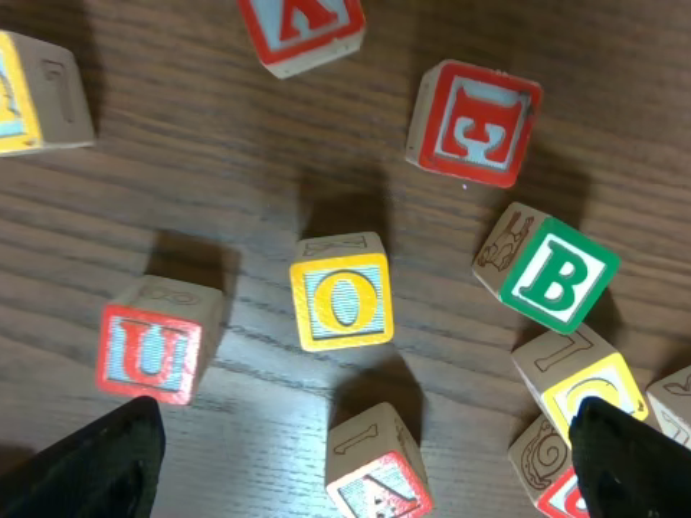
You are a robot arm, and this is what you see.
range to pixel <72, 399>: 184 mm
closer to viewer pixel <36, 327> vs pixel <265, 51>: pixel <265, 51>
spatial distance pixel <265, 51> to pixel <186, 433>: 147 mm
distance pixel <72, 399> to pixel <412, 369>: 132 mm
